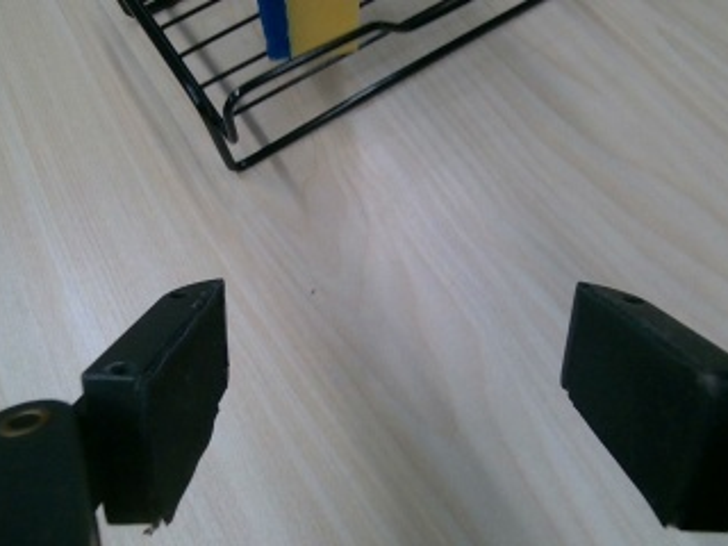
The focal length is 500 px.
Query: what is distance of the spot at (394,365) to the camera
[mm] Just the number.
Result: 182
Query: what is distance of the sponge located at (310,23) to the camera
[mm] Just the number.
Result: 188
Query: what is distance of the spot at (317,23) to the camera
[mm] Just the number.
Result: 188
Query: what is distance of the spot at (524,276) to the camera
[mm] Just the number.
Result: 193
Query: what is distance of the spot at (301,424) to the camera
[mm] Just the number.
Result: 175
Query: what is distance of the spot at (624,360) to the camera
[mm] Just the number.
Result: 83
